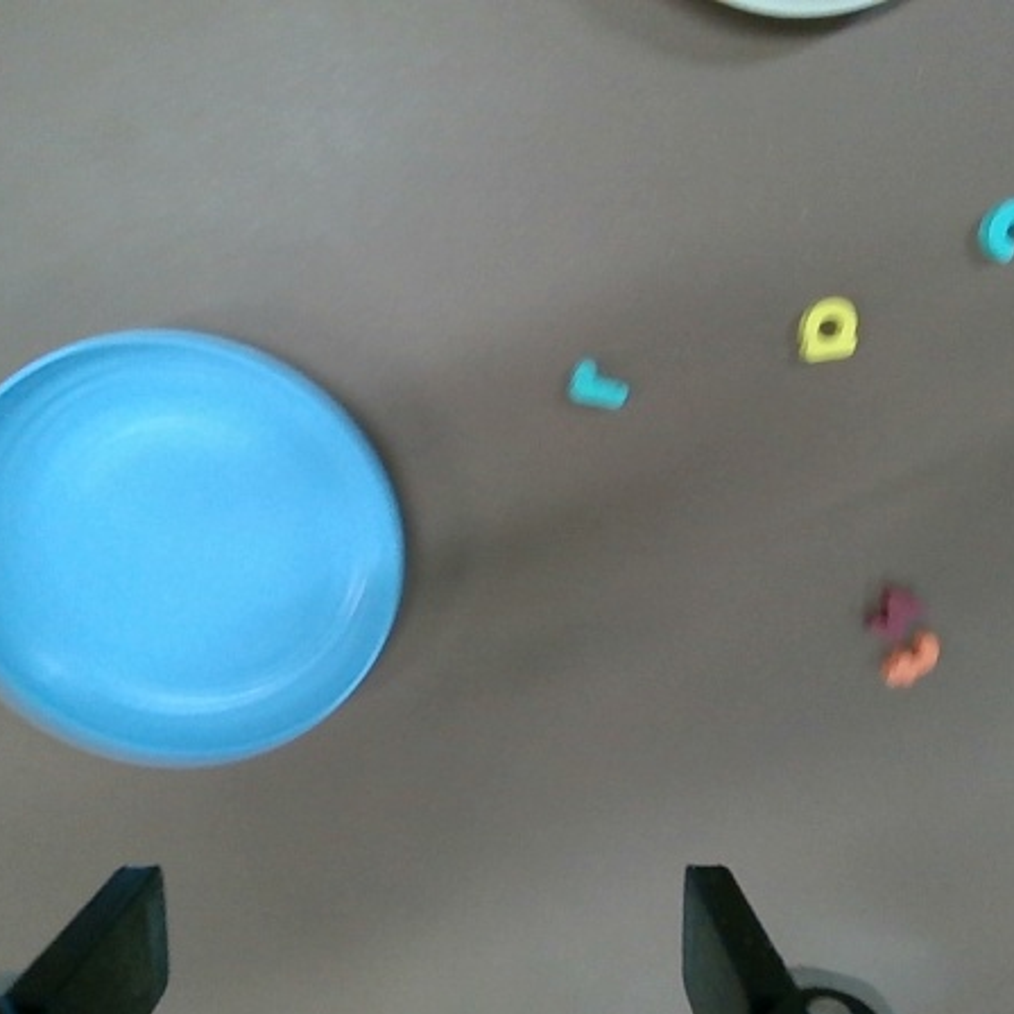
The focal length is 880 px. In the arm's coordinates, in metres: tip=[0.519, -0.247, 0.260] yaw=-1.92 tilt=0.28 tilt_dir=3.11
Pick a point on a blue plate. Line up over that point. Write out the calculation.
Blue plate: at (166, 544)
Spot straight below the gripper: (407, 491)
Offset right in the image ~ -0.111 m
Offset up in the image ~ -0.018 m
Image right, in the arm's axes = (cos(yaw), sin(yaw)) = (cos(-1.92), sin(-1.92)) = (-0.342, -0.940)
Image up, in the arm's axes = (-sin(yaw), cos(yaw)) = (0.940, -0.342)
Move = offset right * image right + offset up * image up = -0.111 * (-0.342, -0.940) + (-0.018) * (0.940, -0.342) = (0.021, 0.110) m
Target = tip + move = (0.519, -0.247) + (0.021, 0.110) = (0.540, -0.137) m
Distance to move = sqrt(0.021**2 + 0.110**2) = 0.112 m
Already lined up (within 0.02 m)? 0.112 >= 0.02, so no
